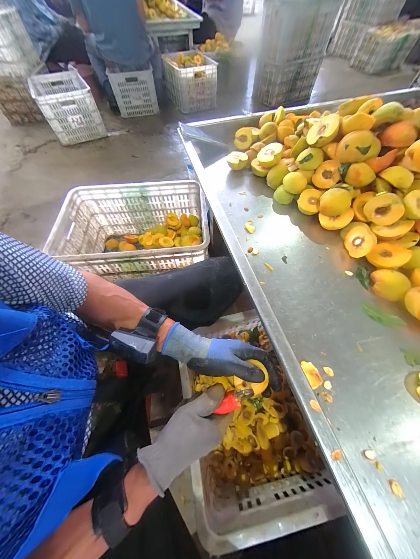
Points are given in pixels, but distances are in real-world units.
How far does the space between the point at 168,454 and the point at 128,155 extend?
65.32 inches

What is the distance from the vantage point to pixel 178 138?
4.508 feet

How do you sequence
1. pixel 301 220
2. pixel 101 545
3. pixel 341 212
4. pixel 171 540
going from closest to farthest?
pixel 101 545, pixel 171 540, pixel 341 212, pixel 301 220

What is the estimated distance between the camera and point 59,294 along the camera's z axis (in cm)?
25.6

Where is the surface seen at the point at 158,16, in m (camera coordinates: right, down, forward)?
(-0.434, -2.222, 1.545)

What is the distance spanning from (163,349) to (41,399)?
159mm

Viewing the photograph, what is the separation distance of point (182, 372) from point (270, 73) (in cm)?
234.1

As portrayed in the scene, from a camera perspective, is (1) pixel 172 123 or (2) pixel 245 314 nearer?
(2) pixel 245 314

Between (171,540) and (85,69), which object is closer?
(171,540)

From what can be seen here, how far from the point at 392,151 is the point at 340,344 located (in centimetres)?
40.9

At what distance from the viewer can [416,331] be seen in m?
0.319

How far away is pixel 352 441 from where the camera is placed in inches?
9.91

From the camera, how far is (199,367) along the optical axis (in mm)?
279

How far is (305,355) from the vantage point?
1.003 ft

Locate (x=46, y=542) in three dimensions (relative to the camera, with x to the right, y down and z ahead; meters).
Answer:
(-0.174, 0.280, 0.195)

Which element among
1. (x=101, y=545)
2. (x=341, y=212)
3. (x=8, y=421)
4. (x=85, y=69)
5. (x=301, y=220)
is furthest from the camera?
(x=85, y=69)

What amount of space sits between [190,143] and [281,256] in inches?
17.07

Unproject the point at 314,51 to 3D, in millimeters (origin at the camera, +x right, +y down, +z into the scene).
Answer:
(894, -1948, 1567)

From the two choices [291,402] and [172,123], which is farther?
[172,123]

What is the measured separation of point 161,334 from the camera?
0.981 feet

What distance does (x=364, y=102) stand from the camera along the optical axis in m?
0.416

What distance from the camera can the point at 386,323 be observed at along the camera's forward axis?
328 millimetres

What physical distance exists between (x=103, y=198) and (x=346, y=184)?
2.771 ft
